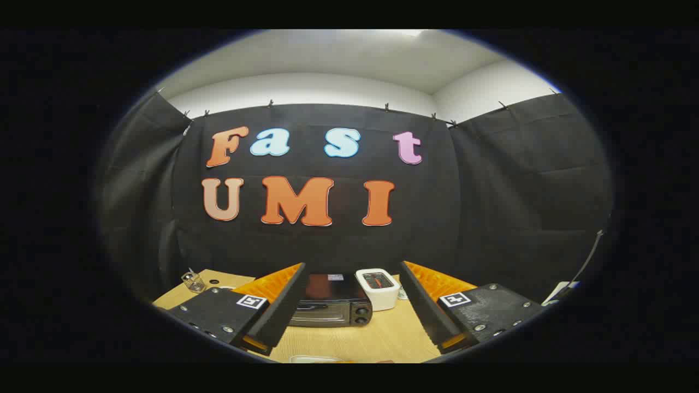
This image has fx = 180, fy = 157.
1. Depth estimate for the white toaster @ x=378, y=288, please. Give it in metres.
The white toaster @ x=378, y=288 sits about 0.570 m away.
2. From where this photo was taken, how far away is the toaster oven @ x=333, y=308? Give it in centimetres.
Estimated at 41.0 cm.
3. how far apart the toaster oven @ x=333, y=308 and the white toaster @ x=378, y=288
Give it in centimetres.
They're about 21.5 cm apart.
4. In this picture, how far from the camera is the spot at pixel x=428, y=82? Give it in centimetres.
Its depth is about 146.6 cm.
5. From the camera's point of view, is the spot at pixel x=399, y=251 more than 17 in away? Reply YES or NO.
YES
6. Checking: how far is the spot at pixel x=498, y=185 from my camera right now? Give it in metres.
The spot at pixel x=498, y=185 sits about 0.890 m away.
